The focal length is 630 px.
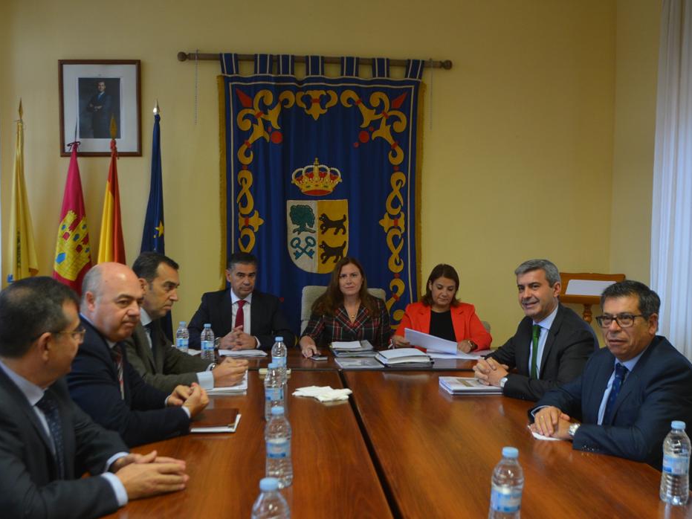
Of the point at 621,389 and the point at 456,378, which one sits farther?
the point at 456,378

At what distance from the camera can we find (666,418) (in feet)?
6.58

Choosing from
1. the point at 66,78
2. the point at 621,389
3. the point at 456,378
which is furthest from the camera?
the point at 66,78

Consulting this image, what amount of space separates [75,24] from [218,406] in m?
3.70

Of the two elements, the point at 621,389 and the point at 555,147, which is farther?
the point at 555,147

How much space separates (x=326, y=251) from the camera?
16.9 ft

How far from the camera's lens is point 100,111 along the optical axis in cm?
493

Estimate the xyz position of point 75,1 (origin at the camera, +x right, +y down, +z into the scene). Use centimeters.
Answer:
(-209, -199, 488)

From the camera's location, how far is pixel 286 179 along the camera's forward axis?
512cm

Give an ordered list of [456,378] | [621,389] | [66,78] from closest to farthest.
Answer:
[621,389] < [456,378] < [66,78]

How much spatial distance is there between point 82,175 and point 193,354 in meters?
2.13

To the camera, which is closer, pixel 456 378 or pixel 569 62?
pixel 456 378

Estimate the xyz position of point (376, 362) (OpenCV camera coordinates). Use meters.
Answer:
(0.17, 0.57, 3.45)

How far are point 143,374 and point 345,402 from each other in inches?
34.2

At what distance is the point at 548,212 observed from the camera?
17.6ft

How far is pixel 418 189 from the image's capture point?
5.21 metres

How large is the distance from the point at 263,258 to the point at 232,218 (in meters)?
0.40

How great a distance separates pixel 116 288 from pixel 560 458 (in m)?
1.59

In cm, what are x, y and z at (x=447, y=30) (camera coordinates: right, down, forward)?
(85, -191, 520)

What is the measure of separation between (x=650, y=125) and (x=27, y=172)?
15.8 ft

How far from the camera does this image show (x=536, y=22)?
17.2 ft

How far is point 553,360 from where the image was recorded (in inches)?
116

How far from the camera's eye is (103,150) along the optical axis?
4.92m
